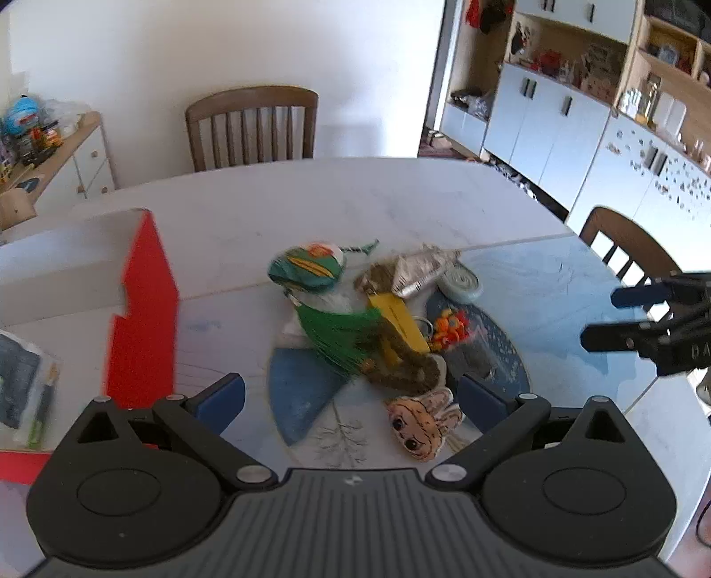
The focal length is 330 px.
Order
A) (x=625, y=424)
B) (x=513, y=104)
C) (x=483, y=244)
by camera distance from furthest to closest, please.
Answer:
(x=513, y=104) > (x=483, y=244) > (x=625, y=424)

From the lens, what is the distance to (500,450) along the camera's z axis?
66 mm

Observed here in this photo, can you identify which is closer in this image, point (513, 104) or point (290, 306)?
point (290, 306)

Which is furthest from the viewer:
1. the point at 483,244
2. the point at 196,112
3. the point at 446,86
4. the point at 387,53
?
the point at 446,86

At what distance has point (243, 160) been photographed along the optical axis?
1.083 metres

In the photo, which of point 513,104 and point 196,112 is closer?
point 196,112

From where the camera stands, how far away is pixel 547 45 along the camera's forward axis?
1.712 metres

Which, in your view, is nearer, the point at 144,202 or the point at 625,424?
the point at 625,424

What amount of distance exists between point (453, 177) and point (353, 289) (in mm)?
372

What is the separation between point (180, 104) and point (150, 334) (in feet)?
3.462

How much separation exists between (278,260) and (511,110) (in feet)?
8.303

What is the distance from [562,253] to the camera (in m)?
0.454

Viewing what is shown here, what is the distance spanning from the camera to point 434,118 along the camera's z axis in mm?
2795

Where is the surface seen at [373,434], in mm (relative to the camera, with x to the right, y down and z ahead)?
(17, 108, 244)

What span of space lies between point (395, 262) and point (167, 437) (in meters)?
0.262

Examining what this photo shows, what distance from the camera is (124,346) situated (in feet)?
0.548

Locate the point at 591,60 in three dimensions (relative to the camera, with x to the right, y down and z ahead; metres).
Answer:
(1.684, -1.657, 1.415)

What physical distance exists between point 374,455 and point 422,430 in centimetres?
4.5

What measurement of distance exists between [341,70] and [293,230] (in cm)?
96.6

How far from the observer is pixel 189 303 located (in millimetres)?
317

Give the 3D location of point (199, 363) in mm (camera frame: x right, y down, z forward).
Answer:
(-135, 60, 271)

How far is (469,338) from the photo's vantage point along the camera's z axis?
11.19 inches

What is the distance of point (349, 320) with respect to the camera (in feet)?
0.922
